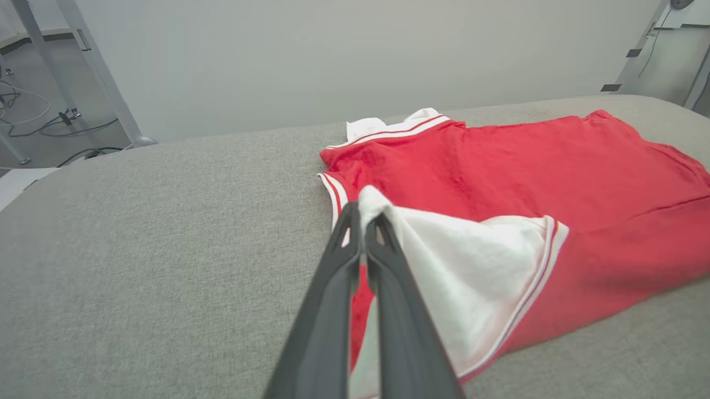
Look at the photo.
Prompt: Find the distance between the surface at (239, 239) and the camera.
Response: About 23.6 cm from the camera.

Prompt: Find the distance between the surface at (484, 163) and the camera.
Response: About 30.8 cm from the camera.

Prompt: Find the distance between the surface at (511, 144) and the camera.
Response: About 34.2 cm from the camera.

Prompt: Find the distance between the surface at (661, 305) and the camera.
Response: About 20.0 cm from the camera.

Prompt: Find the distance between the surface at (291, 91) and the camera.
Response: About 57.9 cm from the camera.

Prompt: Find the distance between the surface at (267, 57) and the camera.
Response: About 52.4 cm from the camera.

